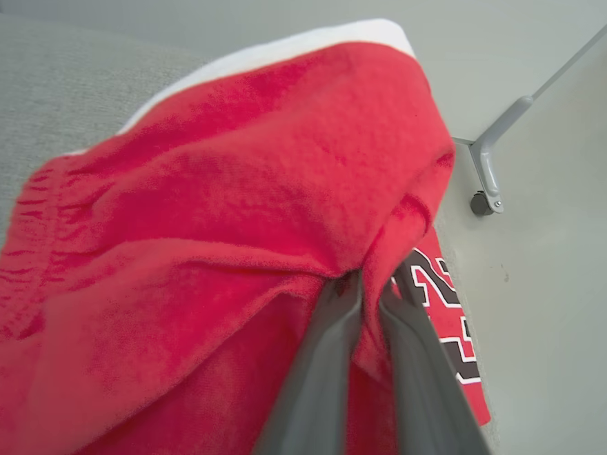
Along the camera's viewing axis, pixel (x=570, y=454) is 57.1 cm out.
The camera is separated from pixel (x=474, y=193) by 82.5 cm.
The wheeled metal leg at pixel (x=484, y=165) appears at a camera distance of 78.6 cm.
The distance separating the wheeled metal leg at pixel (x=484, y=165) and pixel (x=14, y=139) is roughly 84.1 cm.
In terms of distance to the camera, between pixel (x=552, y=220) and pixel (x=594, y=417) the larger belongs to pixel (x=552, y=220).
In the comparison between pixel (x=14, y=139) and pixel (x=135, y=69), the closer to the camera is pixel (x=14, y=139).
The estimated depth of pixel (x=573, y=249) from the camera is 83.6 cm.
